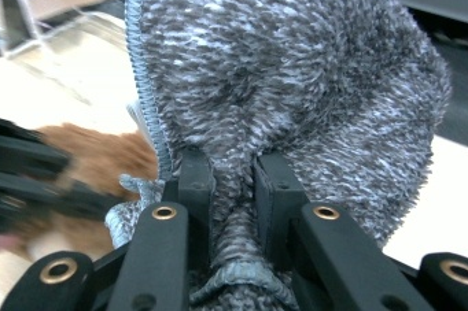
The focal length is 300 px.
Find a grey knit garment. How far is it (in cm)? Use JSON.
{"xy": [291, 67], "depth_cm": 9.1}
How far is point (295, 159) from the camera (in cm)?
10.1
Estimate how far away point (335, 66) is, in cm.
9.5
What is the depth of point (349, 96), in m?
0.108
